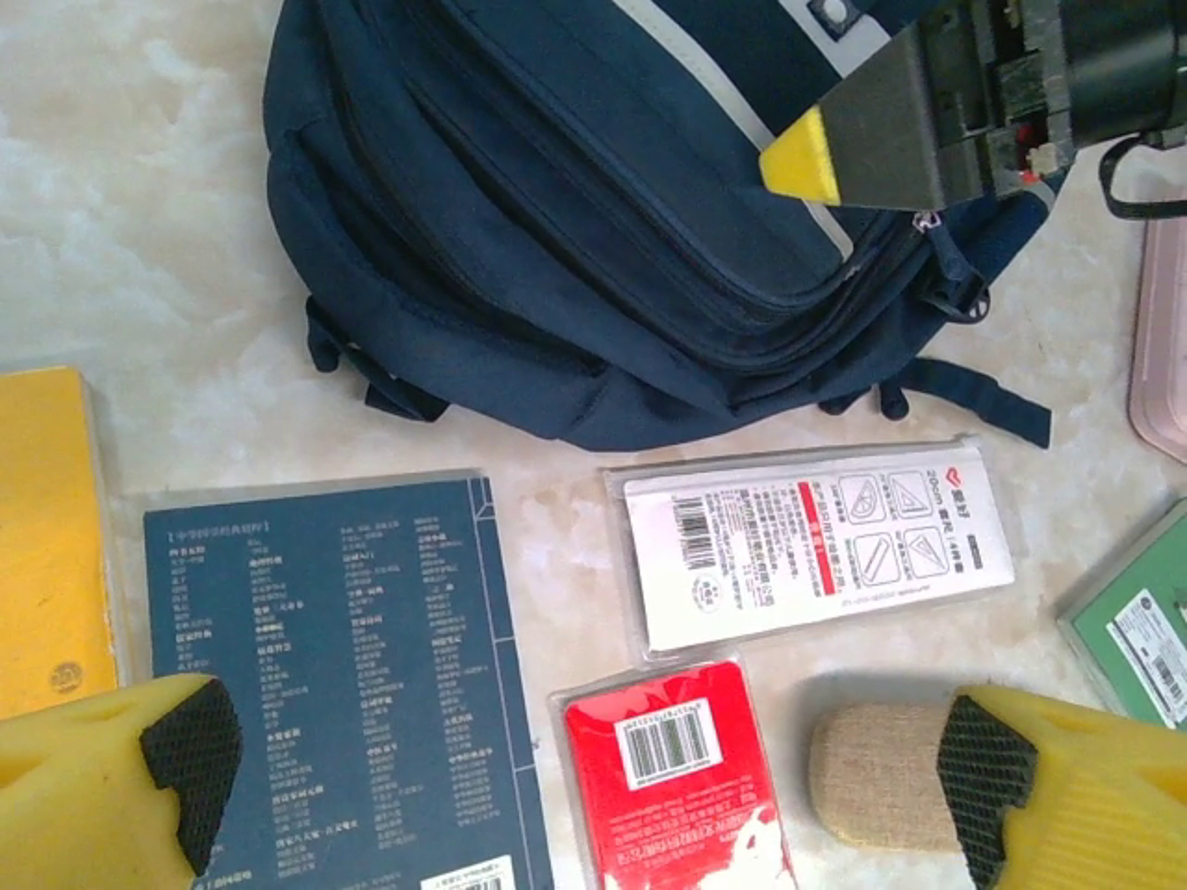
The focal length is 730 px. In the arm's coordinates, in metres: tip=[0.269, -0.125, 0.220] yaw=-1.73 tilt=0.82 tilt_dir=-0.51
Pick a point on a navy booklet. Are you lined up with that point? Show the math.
Navy booklet: pixel (344, 686)
Where the gripper would land if lowered vertically: (402, 687)
Gap right in the image ≈ -0.021 m
Gap up in the image ≈ 0.000 m
Image right, in the arm's axes = (cos(yaw), sin(yaw)) = (cos(-1.73), sin(-1.73)) = (-0.159, -0.987)
Image up, in the arm's axes = (-sin(yaw), cos(yaw)) = (0.987, -0.159)
Move = gap right × image right + gap up × image up = -0.021 × (-0.159, -0.987) + 0.000 × (0.987, -0.159) = (0.003, 0.021) m
Target = tip + move = (0.269, -0.125) + (0.003, 0.021) = (0.272, -0.104) m
Length of the move = √(0.003² + 0.021²) = 0.021 m
Lined up (within 0.02 m)? 0.021 ≥ 0.02, so no
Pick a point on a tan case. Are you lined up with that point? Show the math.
Tan case: pixel (881, 770)
Where the gripper would land if lowered vertically: (402, 687)
Gap right in the image ≈ 0.207 m
Gap up in the image ≈ -0.035 m
Image right, in the arm's axes = (cos(yaw), sin(yaw)) = (cos(-1.73), sin(-1.73)) = (-0.159, -0.987)
Image up, in the arm's axes = (-sin(yaw), cos(yaw)) = (0.987, -0.159)
Move = gap right × image right + gap up × image up = 0.207 × (-0.159, -0.987) + (-0.035) × (0.987, -0.159) = (-0.067, -0.199) m
Target = tip + move = (0.269, -0.125) + (-0.067, -0.199) = (0.202, -0.324) m
Length of the move = √((-0.067)² + (-0.199)²) = 0.210 m
Lined up (within 0.02 m)? 0.210 ≥ 0.02, so no
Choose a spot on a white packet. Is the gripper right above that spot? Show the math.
White packet: pixel (816, 546)
Where the gripper would land if lowered vertically: (402, 687)
Gap right in the image ≈ 0.189 m
Gap up in the image ≈ 0.065 m
Image right, in the arm's axes = (cos(yaw), sin(yaw)) = (cos(-1.73), sin(-1.73)) = (-0.159, -0.987)
Image up, in the arm's axes = (-sin(yaw), cos(yaw)) = (0.987, -0.159)
Move = gap right × image right + gap up × image up = 0.189 × (-0.159, -0.987) + 0.065 × (0.987, -0.159) = (0.034, -0.197) m
Target = tip + move = (0.269, -0.125) + (0.034, -0.197) = (0.303, -0.322) m
Length of the move = √(0.034² + (-0.197)²) = 0.200 m
Lined up (within 0.02 m)? 0.200 ≥ 0.02, so no
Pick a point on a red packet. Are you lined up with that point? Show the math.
Red packet: pixel (677, 781)
Where the gripper would land if lowered vertically: (402, 687)
Gap right in the image ≈ 0.114 m
Gap up in the image ≈ -0.037 m
Image right, in the arm's axes = (cos(yaw), sin(yaw)) = (cos(-1.73), sin(-1.73)) = (-0.159, -0.987)
Image up, in the arm's axes = (-sin(yaw), cos(yaw)) = (0.987, -0.159)
Move = gap right × image right + gap up × image up = 0.114 × (-0.159, -0.987) + (-0.037) × (0.987, -0.159) = (-0.055, -0.107) m
Target = tip + move = (0.269, -0.125) + (-0.055, -0.107) = (0.214, -0.232) m
Length of the move = √((-0.055)² + (-0.107)²) = 0.120 m
Lined up (within 0.02 m)? 0.120 ≥ 0.02, so no
